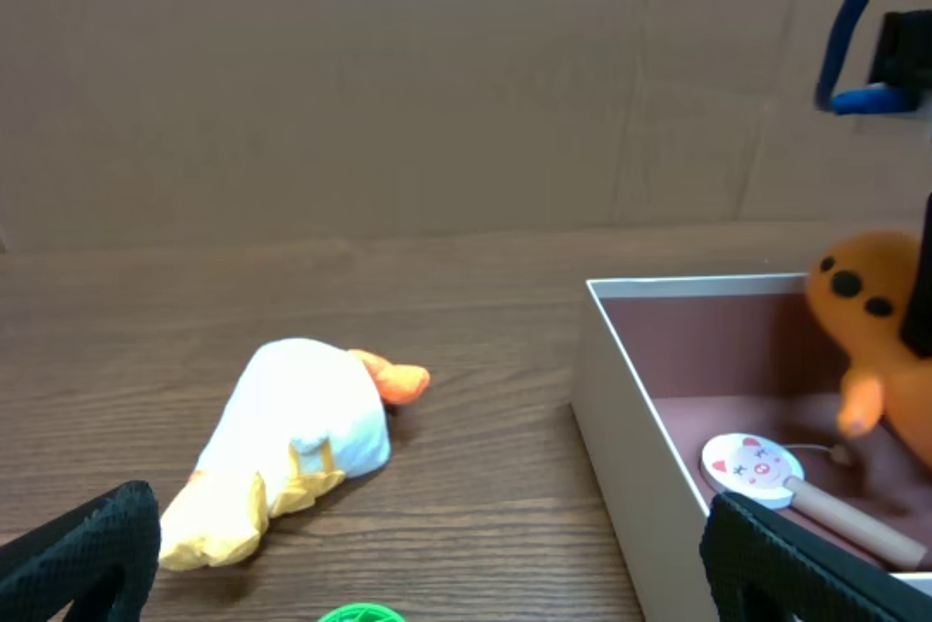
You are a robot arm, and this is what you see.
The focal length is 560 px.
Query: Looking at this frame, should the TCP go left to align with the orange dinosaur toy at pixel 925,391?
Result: Nope.
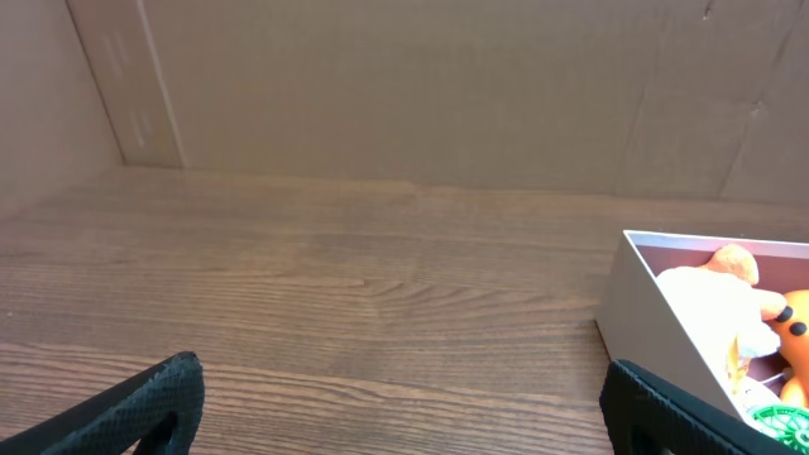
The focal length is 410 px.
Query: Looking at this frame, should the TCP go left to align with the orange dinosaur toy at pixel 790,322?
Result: Nope.
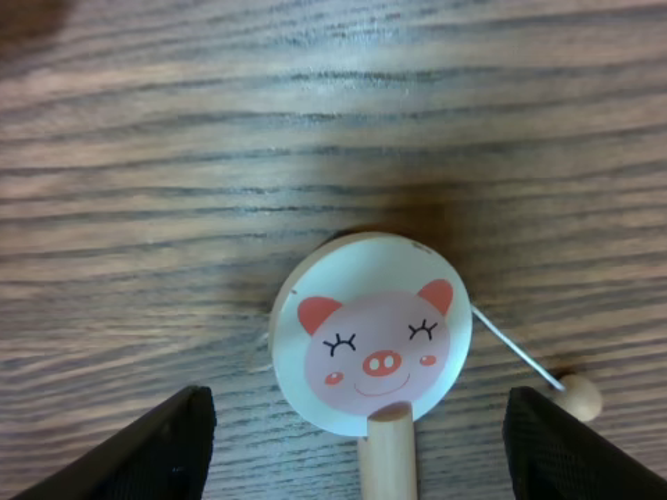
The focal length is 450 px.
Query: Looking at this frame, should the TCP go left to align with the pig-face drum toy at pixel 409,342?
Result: Nope.
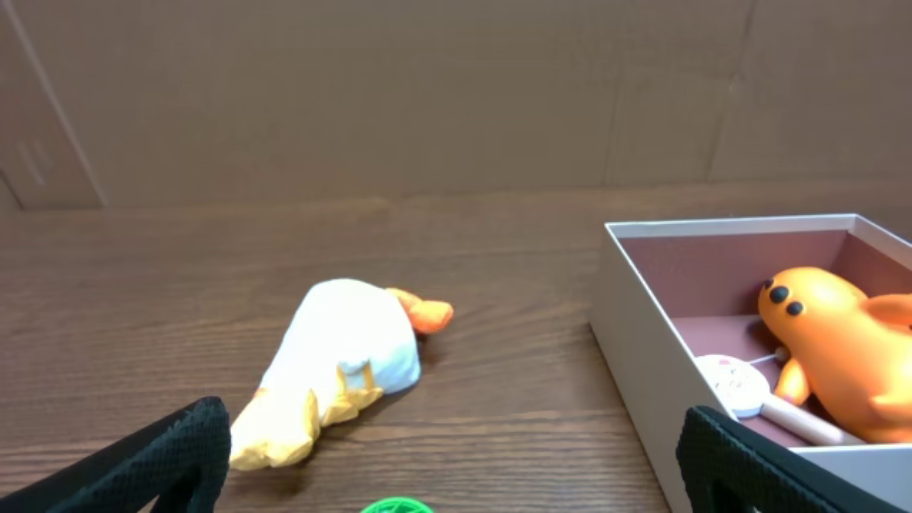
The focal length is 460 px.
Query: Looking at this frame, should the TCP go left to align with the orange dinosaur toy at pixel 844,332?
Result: Nope.
